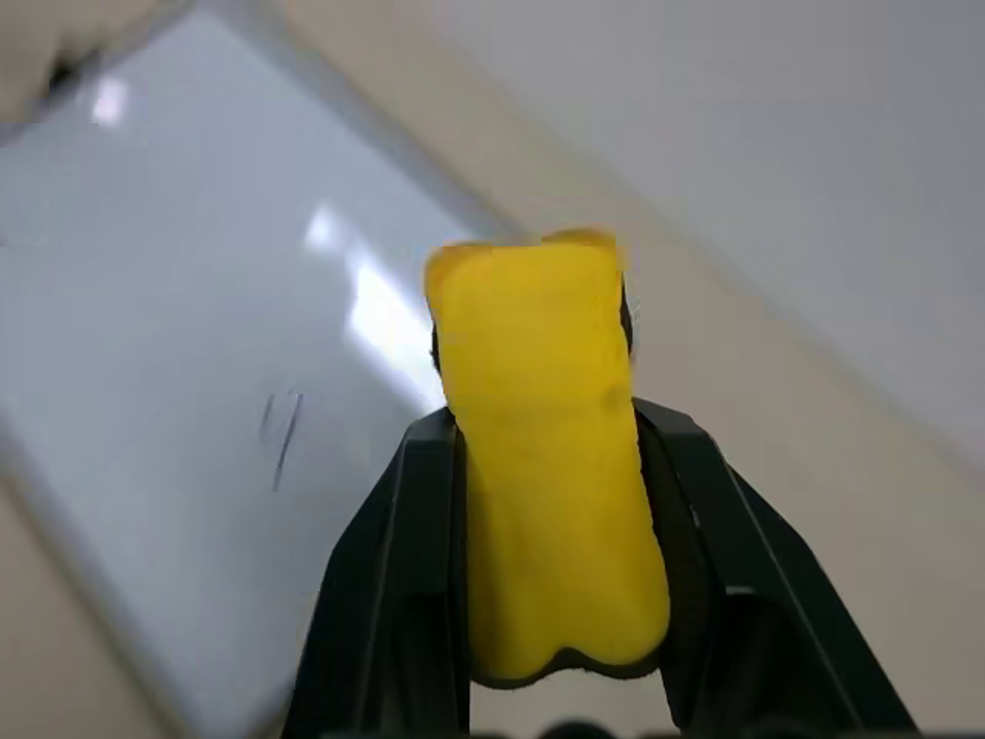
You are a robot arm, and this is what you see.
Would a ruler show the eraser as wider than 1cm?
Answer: Yes.
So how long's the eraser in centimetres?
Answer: Around 5.4cm.
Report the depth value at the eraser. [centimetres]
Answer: Around 7.6cm.
